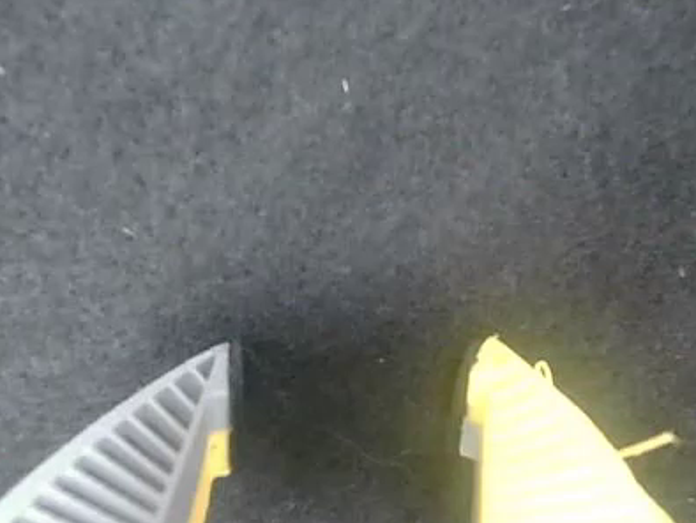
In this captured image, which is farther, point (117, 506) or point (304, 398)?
point (304, 398)

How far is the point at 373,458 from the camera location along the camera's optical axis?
140 mm

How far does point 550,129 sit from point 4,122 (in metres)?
0.082

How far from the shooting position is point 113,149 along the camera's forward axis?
121 millimetres

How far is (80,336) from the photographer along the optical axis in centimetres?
13.1

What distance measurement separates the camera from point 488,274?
0.129m

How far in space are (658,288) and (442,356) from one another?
3.6cm

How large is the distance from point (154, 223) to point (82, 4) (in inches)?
1.32

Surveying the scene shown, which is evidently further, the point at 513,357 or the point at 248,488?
the point at 248,488

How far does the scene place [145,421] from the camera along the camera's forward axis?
0.104 meters

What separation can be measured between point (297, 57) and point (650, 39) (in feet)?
0.167

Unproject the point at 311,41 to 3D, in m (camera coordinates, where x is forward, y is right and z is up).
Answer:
(0.116, -0.005, 0.032)

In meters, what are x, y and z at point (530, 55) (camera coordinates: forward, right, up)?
(0.118, 0.027, 0.030)

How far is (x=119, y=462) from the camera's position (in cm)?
9.7

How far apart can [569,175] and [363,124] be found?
33 millimetres

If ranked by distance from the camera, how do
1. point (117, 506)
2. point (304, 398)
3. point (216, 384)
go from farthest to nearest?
1. point (304, 398)
2. point (216, 384)
3. point (117, 506)

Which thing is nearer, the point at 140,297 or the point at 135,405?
the point at 135,405

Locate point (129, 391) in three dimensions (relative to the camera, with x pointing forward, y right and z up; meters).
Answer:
(0.134, -0.037, -0.022)

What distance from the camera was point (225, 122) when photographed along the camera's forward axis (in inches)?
4.72

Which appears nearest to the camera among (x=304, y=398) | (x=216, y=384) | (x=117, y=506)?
(x=117, y=506)

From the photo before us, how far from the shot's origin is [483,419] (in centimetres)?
10.5

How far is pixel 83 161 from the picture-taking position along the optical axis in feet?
0.397

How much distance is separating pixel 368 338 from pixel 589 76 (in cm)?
5.3
